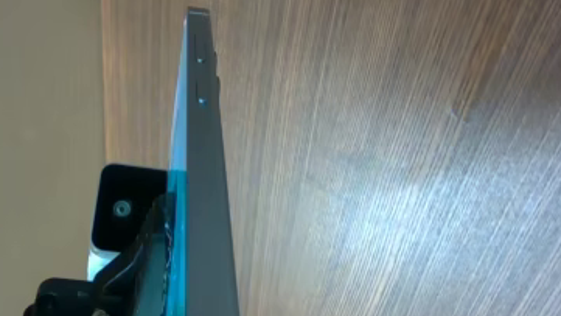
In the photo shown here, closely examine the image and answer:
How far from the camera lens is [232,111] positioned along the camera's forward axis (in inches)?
18.92

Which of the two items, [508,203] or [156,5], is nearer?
[508,203]

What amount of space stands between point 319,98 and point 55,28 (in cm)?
29.2

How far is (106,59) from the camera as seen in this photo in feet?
1.859

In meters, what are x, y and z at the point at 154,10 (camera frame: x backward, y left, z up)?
(-0.493, 0.125, 0.147)

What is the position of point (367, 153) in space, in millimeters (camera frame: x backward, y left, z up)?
(-413, -66, 3)

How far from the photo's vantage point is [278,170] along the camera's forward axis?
47.2 cm

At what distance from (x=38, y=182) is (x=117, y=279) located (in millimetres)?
457

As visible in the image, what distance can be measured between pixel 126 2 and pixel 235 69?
0.504 feet

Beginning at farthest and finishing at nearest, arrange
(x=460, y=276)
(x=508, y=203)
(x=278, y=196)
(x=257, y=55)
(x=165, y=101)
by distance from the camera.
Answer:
(x=165, y=101) → (x=278, y=196) → (x=257, y=55) → (x=460, y=276) → (x=508, y=203)

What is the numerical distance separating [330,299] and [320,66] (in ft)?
0.739

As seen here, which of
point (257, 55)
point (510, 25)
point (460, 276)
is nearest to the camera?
point (510, 25)

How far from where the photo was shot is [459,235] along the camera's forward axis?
0.393m

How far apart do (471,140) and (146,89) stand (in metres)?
0.333

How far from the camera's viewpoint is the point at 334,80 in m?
0.406

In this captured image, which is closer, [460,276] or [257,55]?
[460,276]

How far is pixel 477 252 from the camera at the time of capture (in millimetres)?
390

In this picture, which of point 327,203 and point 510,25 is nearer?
point 510,25

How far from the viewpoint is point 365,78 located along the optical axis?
15.38 inches

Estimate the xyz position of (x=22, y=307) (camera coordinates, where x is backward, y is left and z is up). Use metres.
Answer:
(-0.620, 0.342, -0.199)

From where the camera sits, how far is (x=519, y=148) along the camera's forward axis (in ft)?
1.141

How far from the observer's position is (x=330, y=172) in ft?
1.444

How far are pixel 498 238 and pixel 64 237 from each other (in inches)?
20.02
